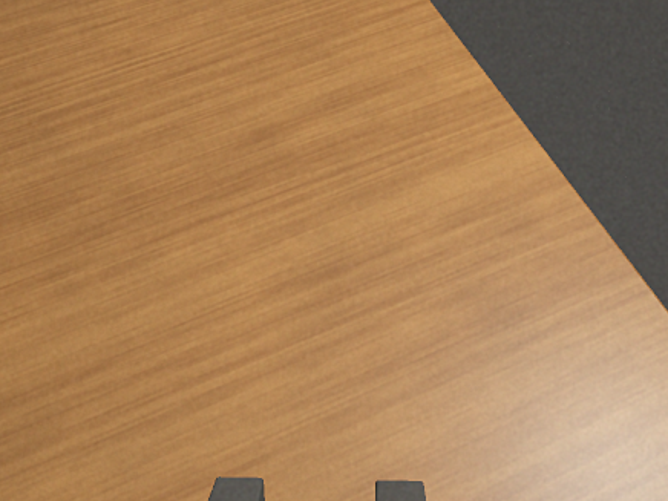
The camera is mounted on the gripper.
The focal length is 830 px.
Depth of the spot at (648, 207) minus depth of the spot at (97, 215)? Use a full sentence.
The distance from the camera to the spot at (648, 207) exceeds that to the spot at (97, 215) by 0.960 metres.
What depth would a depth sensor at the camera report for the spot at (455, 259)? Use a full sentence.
The spot at (455, 259) is at a depth of 0.440 metres.
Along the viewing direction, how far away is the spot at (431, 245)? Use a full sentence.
The scene depth at the spot at (431, 245) is 0.445 metres.
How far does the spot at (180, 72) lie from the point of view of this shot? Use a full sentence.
The estimated depth of the spot at (180, 72) from the camera is 0.525 metres.
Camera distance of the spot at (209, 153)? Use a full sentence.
The spot at (209, 153) lies at roughly 0.488 metres from the camera.
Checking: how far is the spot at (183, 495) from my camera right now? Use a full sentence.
The spot at (183, 495) lies at roughly 0.381 metres from the camera.
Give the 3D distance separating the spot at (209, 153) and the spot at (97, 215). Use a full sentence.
The actual distance between the spot at (209, 153) and the spot at (97, 215) is close to 0.072 metres.
